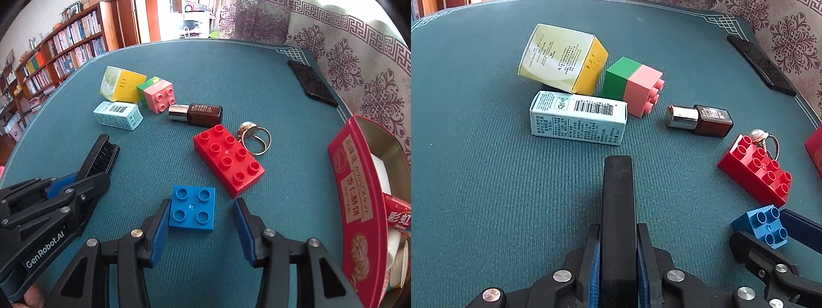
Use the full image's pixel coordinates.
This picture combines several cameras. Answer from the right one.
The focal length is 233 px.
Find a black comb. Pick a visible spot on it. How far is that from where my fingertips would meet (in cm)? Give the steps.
Where the fingertips would meet: pixel (615, 232), depth ≈ 13.1 cm
Black comb: pixel (618, 222), depth ≈ 10.6 cm
Forward = object depth − fingertip depth = 10.6 − 13.1 = -2.5 cm
Right of the fingertips ≈ 0.1 cm
Down from the fingertips ≈ -1.2 cm
Distance = √(forward² + right² + down²) = √((-2.5)² + 0.1² + (-1.2)²) = 2.8 cm
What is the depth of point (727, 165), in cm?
16.8
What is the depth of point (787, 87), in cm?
29.3
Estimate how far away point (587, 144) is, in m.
0.17
